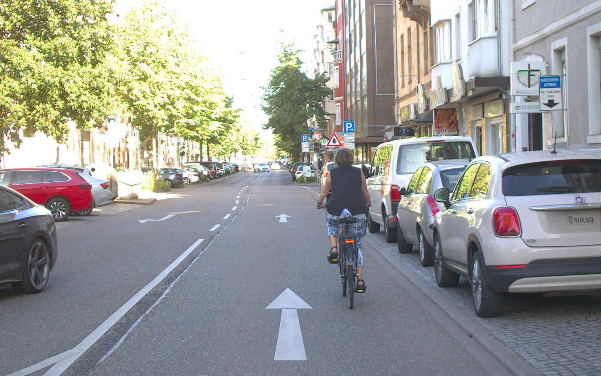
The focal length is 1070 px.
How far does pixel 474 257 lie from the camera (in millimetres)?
10774

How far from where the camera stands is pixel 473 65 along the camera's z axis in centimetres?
3523

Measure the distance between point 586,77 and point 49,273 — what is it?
1369 cm

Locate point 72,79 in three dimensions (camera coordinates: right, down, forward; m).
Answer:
(-8.20, -3.75, 38.85)

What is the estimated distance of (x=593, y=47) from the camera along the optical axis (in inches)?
864

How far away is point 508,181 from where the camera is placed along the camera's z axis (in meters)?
10.3

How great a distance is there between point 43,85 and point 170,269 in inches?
894

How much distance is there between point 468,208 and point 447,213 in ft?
4.52

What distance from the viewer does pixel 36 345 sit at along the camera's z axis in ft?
29.1

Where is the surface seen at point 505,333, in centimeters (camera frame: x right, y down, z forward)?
(183, 130, 946)

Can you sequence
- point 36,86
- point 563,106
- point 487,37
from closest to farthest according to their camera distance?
point 563,106
point 487,37
point 36,86

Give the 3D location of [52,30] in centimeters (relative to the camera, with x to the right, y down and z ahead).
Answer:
(-882, -547, 3844)

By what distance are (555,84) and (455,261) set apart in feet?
35.1

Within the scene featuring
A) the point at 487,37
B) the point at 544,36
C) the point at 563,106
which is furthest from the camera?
the point at 487,37

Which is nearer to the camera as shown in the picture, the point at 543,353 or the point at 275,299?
the point at 543,353

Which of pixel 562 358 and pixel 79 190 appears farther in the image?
pixel 79 190

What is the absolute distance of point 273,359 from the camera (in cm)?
837

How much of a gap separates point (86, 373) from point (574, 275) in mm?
4453

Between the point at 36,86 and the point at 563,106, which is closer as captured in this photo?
the point at 563,106

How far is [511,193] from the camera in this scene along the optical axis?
10.2 meters

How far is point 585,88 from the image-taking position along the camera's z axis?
884 inches

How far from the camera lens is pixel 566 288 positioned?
968cm

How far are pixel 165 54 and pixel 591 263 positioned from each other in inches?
2194
